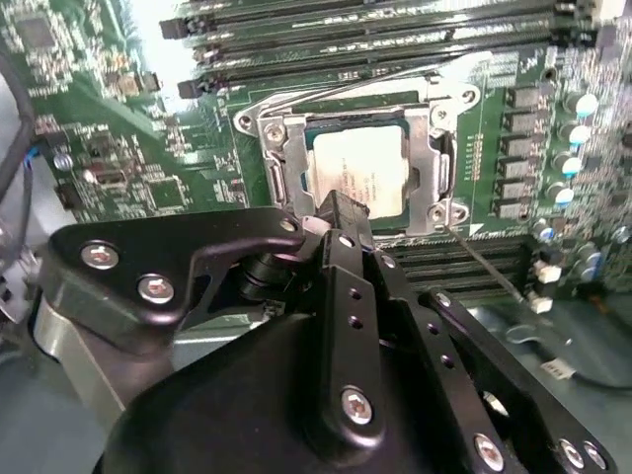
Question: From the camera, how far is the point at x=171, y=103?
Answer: 6.5 inches.

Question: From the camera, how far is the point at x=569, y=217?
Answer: 7.6 inches.

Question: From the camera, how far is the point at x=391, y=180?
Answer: 6.9 inches.

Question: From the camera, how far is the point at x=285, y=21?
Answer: 5.8 inches.

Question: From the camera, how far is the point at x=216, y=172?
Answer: 7.2 inches.

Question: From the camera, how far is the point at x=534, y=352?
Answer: 7.8 inches.

